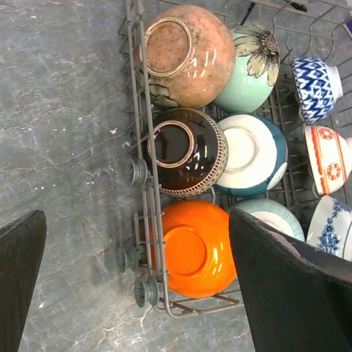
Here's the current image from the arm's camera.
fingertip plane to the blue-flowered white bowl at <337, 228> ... 13.4 cm.
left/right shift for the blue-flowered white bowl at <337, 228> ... Right by 27.1 cm.
